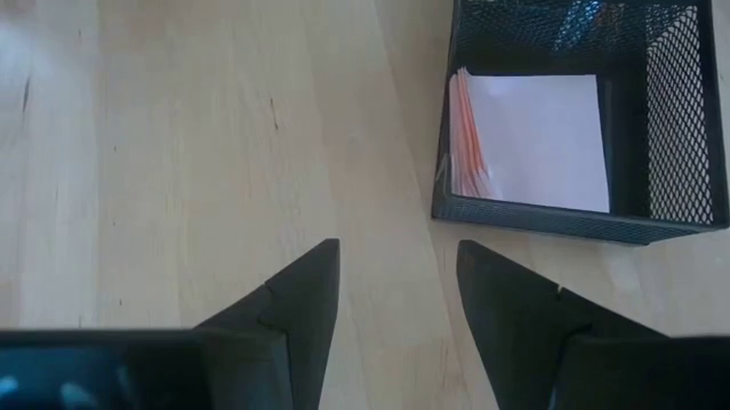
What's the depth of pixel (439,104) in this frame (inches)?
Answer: 8.6 inches
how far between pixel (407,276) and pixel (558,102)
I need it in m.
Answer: 0.128 meters
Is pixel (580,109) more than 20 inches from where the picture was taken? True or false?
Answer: False
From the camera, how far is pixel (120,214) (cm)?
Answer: 21.9 centimeters
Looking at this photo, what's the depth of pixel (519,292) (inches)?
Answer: 2.8 inches
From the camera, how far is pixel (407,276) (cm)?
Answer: 19.7 centimeters
